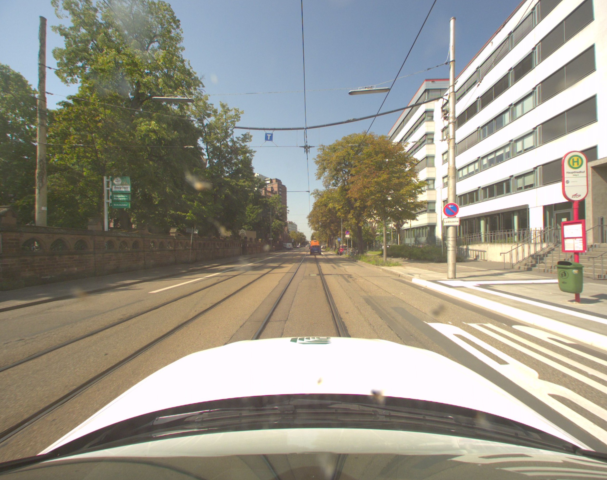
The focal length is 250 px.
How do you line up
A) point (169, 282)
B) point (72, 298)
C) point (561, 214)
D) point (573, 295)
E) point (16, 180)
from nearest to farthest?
point (573, 295)
point (72, 298)
point (169, 282)
point (561, 214)
point (16, 180)

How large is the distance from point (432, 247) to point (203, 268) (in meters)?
19.5

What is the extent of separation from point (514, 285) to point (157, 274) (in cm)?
1625

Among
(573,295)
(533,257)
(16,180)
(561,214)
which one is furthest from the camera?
(16,180)

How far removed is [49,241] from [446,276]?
16.7 meters

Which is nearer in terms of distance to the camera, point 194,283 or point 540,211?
point 194,283

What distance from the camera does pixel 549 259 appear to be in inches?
470

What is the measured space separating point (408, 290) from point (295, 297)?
4.16 meters

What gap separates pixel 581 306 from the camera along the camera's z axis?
5.40 metres

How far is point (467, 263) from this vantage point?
17.0m

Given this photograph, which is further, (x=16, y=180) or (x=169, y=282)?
(x=16, y=180)

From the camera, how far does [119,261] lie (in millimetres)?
13680

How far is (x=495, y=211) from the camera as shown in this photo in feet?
74.9

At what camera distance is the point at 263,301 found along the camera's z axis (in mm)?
6961

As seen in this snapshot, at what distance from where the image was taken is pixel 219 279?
11918 millimetres

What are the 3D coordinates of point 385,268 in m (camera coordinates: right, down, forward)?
(5.16, 1.80, 15.37)

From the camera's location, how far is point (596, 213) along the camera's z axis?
12.8m

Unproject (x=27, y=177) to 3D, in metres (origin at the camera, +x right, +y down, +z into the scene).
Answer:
(-28.80, -6.36, 26.26)

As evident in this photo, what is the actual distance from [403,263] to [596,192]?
11.0 meters

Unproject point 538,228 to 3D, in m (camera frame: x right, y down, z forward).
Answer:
(17.99, -0.82, 18.59)

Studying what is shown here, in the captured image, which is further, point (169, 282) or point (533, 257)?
point (533, 257)

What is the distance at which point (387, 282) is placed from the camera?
10.4 meters

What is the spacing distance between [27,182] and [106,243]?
23.3 meters
